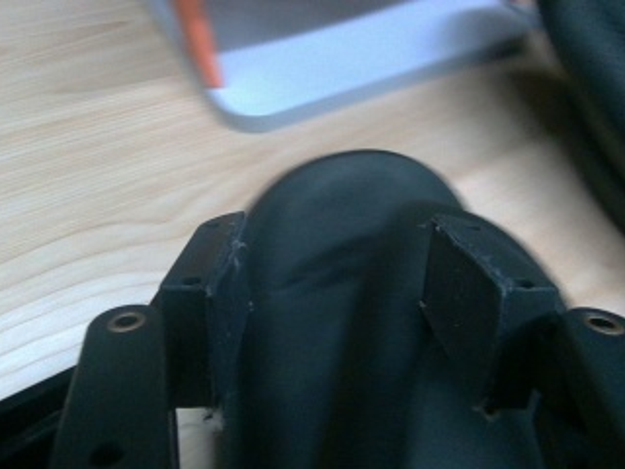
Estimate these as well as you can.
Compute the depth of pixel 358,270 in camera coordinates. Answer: Roughly 7.0 inches.
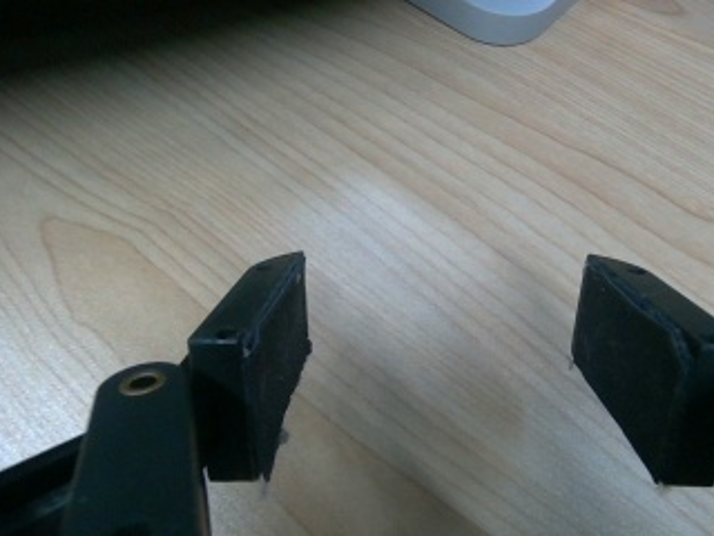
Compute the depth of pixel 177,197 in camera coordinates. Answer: Roughly 5.7 inches.
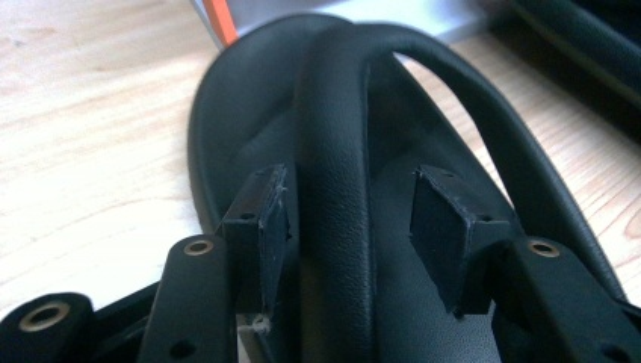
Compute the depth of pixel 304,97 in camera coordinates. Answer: Roughly 3.6 inches.
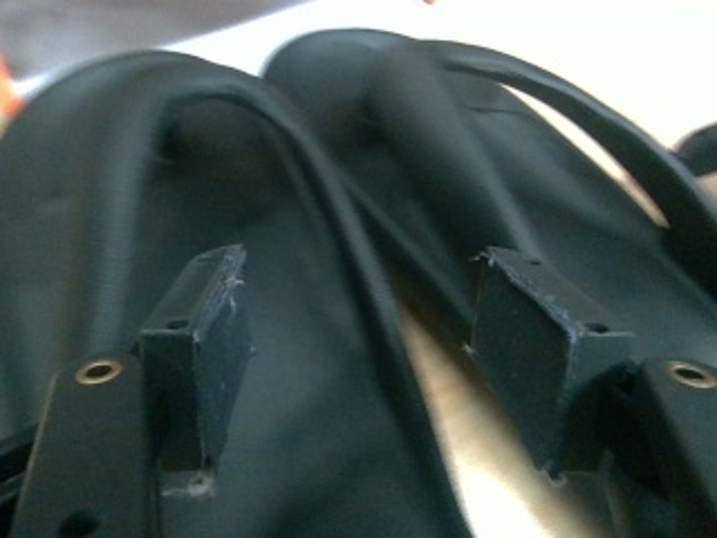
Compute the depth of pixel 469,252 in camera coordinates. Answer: Roughly 7.4 inches.
